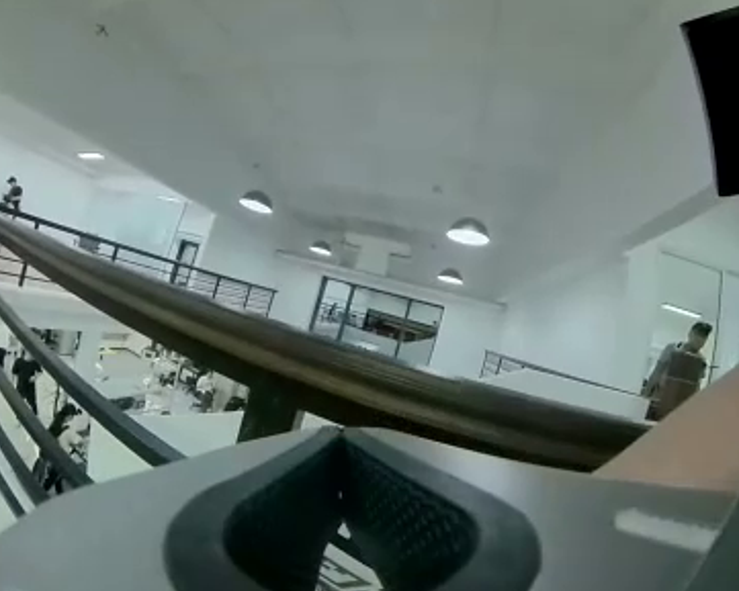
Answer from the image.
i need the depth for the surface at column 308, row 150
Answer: 4.47m
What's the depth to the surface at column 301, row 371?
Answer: 0.27m
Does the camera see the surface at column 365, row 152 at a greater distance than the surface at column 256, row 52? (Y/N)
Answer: Y
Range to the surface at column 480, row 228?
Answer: 3.37m
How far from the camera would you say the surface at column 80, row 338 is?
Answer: 3.13m
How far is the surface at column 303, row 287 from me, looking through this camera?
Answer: 7.81m
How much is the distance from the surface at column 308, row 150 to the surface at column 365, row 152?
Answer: 0.96m
